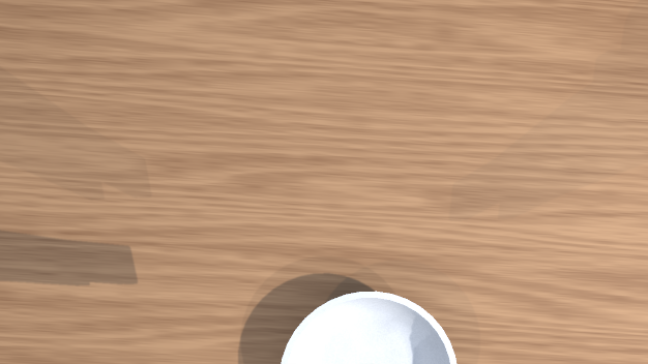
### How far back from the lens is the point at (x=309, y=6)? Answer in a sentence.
The image puts the point at (x=309, y=6) at a depth of 189 millimetres.

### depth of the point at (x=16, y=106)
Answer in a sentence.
The point at (x=16, y=106) lies at roughly 186 millimetres from the camera.

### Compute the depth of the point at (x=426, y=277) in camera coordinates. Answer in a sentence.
Looking through the camera, the point at (x=426, y=277) is about 194 millimetres away.

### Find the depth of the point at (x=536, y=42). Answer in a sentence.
Looking through the camera, the point at (x=536, y=42) is about 193 millimetres away.

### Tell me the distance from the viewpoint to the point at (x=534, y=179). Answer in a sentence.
The distance from the camera to the point at (x=534, y=179) is 194 millimetres.

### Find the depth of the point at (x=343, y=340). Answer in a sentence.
The point at (x=343, y=340) appears at a camera distance of 189 millimetres.

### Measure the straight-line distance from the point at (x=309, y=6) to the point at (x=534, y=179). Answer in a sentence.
The point at (x=309, y=6) and the point at (x=534, y=179) are 142 millimetres apart.

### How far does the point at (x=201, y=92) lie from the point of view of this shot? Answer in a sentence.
The estimated depth of the point at (x=201, y=92) from the camera is 188 millimetres.

